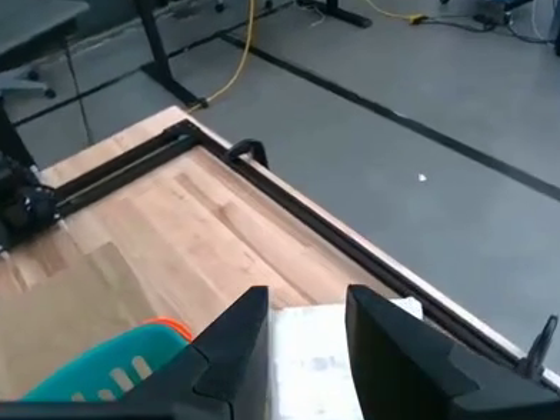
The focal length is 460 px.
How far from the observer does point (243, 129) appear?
2.763m

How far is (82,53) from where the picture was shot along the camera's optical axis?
3.833 meters

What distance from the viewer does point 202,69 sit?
337.2 centimetres

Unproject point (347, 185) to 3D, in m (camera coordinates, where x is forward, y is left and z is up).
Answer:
(2.278, -0.328, 0.120)

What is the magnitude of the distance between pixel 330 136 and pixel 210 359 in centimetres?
257.3

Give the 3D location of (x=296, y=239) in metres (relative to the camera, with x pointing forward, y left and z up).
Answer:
(0.752, -0.026, -0.048)

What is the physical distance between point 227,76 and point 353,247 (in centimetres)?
276.0

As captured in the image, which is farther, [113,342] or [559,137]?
[559,137]

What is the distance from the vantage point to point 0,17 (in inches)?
52.89

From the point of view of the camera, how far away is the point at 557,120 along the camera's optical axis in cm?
244.5

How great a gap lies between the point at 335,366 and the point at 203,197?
421 millimetres

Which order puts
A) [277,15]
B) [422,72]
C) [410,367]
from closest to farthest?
[410,367] → [422,72] → [277,15]

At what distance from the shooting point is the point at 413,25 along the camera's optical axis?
3483 mm

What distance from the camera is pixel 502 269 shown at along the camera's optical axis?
181.0 centimetres

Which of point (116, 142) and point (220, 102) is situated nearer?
point (116, 142)

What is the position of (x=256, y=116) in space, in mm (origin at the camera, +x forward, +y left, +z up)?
(2850, 145, 567)

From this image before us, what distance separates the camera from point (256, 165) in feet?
2.929

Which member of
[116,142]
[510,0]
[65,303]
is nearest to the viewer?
[65,303]

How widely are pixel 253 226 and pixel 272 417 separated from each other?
0.336 meters

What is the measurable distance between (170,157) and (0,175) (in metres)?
0.321

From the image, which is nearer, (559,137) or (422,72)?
(559,137)

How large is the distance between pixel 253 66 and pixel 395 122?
1.217 m

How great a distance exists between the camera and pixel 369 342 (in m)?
0.086
